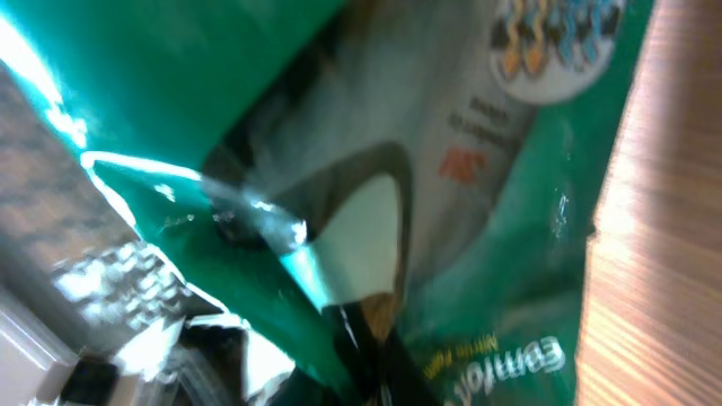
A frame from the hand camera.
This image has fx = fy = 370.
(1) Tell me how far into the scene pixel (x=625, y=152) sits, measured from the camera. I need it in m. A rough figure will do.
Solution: 0.11
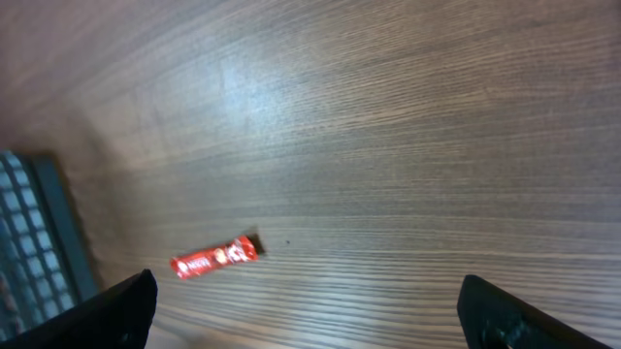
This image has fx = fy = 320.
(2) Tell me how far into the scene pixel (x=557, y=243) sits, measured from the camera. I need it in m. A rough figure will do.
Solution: 0.24
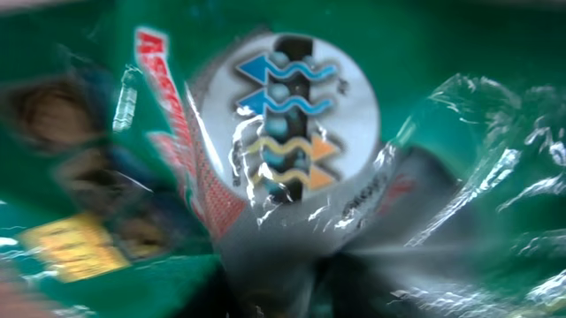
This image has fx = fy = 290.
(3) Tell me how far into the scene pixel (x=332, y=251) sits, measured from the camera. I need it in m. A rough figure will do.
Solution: 0.07
